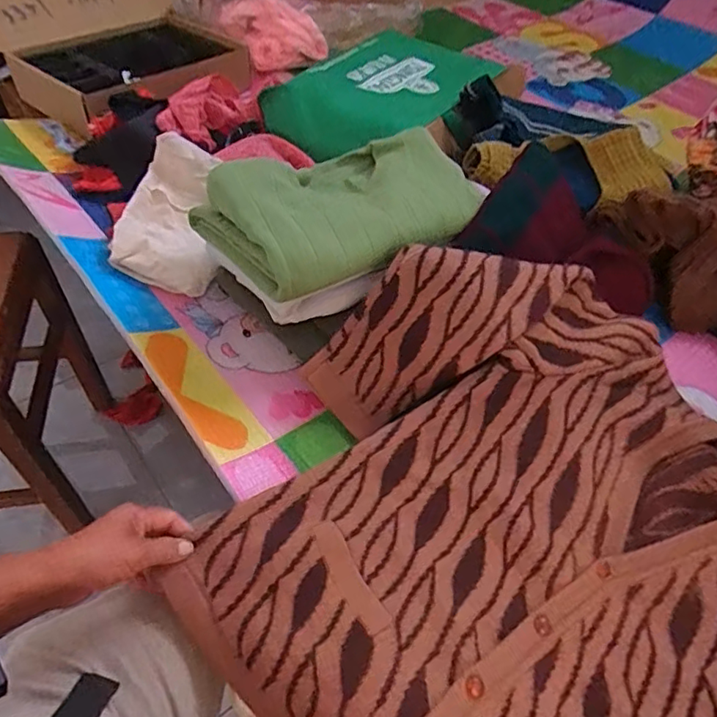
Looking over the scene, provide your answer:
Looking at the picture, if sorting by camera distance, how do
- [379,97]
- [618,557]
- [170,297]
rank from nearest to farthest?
[618,557] < [170,297] < [379,97]

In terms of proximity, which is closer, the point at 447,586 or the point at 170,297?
the point at 447,586

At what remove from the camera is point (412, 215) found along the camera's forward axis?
631mm

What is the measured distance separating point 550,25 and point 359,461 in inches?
57.32

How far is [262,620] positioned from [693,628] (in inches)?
15.27

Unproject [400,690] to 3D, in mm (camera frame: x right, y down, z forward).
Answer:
(35, 273, 465)

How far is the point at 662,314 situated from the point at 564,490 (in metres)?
0.346

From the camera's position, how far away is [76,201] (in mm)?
860

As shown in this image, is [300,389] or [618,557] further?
[300,389]

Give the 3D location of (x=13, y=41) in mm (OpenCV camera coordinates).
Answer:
(-755, -694, 1237)

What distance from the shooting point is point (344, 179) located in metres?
0.738

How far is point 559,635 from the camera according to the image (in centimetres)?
50.0

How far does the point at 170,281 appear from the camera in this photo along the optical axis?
75.0cm

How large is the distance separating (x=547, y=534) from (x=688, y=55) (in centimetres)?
146.0

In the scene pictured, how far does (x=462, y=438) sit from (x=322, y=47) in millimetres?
1047

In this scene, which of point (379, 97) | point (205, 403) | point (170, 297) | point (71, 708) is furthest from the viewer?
point (379, 97)

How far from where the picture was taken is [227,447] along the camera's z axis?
1.963 feet

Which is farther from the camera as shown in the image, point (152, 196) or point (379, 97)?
point (379, 97)

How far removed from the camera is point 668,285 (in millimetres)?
760

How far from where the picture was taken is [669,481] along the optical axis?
0.592 m

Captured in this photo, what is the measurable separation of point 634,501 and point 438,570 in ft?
0.744

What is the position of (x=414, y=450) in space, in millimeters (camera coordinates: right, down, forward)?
(58, 96, 589)

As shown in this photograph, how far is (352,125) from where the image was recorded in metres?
0.958
